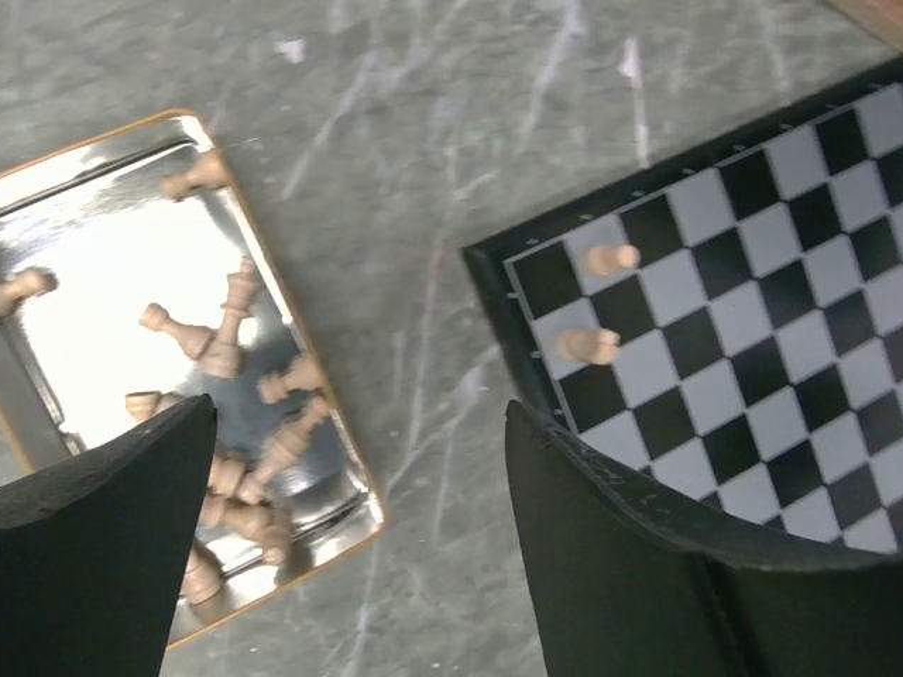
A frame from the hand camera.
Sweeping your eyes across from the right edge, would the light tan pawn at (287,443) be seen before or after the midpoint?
after
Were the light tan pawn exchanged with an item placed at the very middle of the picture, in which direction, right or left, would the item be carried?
left
